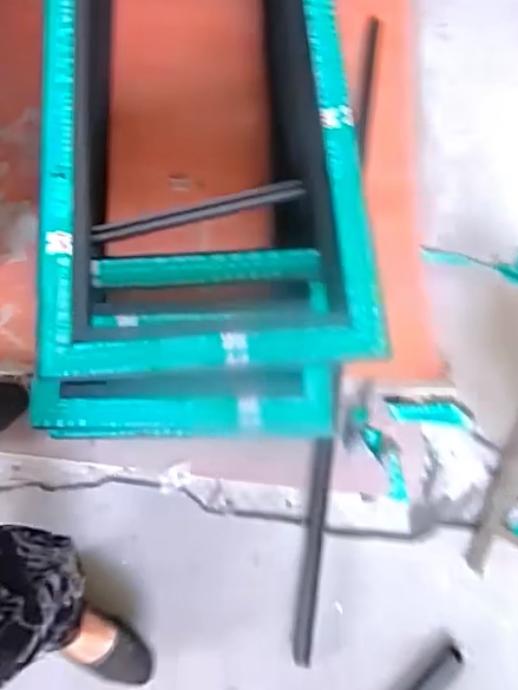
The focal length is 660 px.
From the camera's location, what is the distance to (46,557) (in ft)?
3.185

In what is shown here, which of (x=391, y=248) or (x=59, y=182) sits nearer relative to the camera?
(x=59, y=182)

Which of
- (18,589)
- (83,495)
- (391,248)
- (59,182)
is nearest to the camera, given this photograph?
(18,589)

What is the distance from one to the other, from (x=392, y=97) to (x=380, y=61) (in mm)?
86

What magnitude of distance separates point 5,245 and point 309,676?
959 millimetres

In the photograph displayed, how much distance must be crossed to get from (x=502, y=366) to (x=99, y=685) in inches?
37.12

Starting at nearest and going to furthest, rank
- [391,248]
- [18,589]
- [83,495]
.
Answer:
[18,589], [83,495], [391,248]

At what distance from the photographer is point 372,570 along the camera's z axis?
4.296 feet

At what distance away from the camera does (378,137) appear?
1476mm

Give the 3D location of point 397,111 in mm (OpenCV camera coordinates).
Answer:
(312, -539, 1463)

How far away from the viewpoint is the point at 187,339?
0.922 metres

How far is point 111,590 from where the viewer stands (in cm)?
121.2

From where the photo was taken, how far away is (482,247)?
1414 millimetres

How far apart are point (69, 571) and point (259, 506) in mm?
397

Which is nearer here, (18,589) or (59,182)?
(18,589)

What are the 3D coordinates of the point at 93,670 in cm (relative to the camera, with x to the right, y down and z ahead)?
(-28.4, 52.3, 122.1)

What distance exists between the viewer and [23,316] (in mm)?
1337

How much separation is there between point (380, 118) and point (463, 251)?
35.3 cm

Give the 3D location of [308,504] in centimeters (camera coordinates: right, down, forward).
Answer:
(8.2, 26.9, 130.1)

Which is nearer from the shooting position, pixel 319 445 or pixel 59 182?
pixel 59 182

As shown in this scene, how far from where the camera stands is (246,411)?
3.701 ft

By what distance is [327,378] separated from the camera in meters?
1.146

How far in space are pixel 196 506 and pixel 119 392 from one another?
1.014 feet
